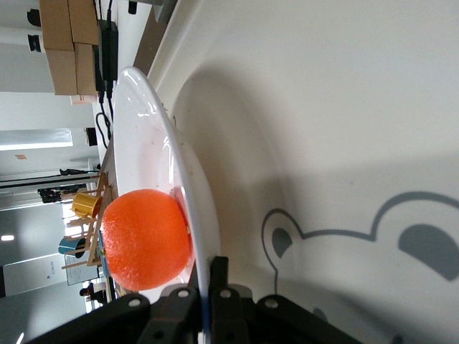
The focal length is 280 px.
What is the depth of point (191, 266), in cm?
19.9
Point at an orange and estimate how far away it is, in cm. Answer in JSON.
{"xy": [145, 236], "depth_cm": 17.9}
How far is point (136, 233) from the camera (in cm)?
17.8
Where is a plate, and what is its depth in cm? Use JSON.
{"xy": [155, 159], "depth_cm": 24.0}
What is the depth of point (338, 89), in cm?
10.3
